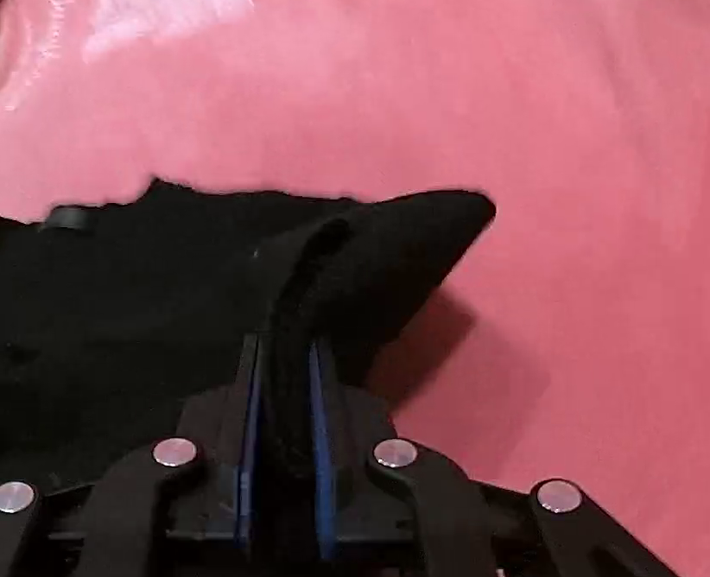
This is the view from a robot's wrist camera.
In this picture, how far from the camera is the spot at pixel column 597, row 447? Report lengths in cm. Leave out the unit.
18.7
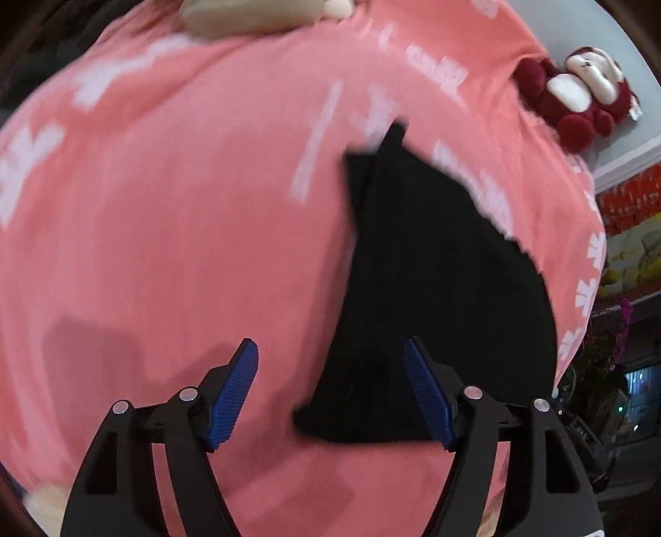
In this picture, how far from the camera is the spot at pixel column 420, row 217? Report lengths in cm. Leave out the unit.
20.6
